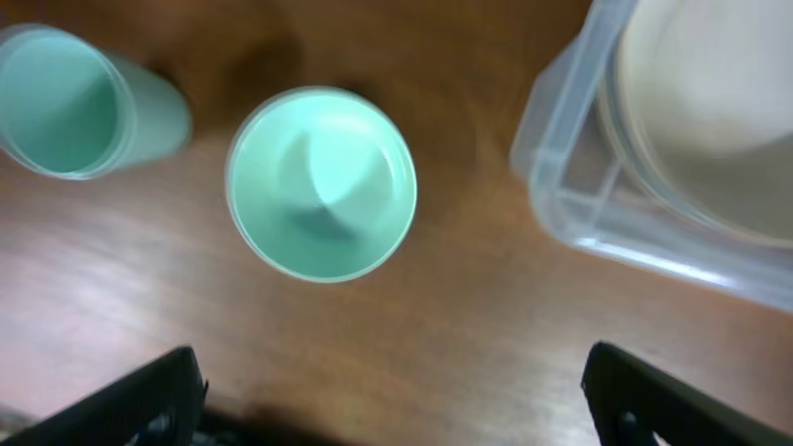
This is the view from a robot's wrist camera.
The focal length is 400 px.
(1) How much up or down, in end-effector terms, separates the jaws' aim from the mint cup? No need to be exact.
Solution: Up 3 cm
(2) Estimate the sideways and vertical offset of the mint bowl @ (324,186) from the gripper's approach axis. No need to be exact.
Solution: Left 5 cm and down 3 cm
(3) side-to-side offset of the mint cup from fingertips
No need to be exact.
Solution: Left 21 cm
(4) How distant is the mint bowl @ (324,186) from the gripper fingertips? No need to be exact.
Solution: 21 cm
